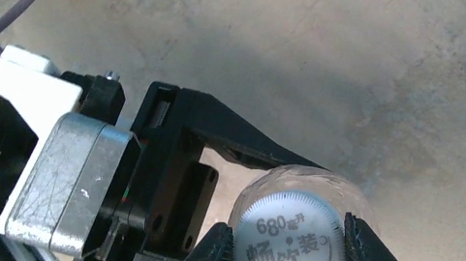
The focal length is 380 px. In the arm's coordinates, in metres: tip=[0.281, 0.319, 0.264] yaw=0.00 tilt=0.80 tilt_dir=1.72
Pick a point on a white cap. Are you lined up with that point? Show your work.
White cap: pixel (289, 254)
Going straight down, the gripper lands at: (289, 240)
Gap right in the picture ≈ 0.000 m
Gap up in the picture ≈ -0.003 m
Picture right, in the arm's axes = (cos(yaw), sin(yaw)) = (cos(0.00), sin(0.00)) = (1.000, 0.000)
Picture up, in the arm's axes = (-sin(yaw), cos(yaw)) = (0.000, 1.000)
Move = gap right * picture right + gap up * picture up = 0.000 * (1.000, 0.000) + (-0.003) * (0.000, 1.000) = (0.000, -0.003) m
New position = tip + move = (0.281, 0.319) + (0.000, -0.003) = (0.281, 0.316) m
Length of the move = sqrt(0.000^2 + (-0.003)^2) = 0.003 m
Lined up (within 0.02 m)? 0.003 < 0.02, so yes
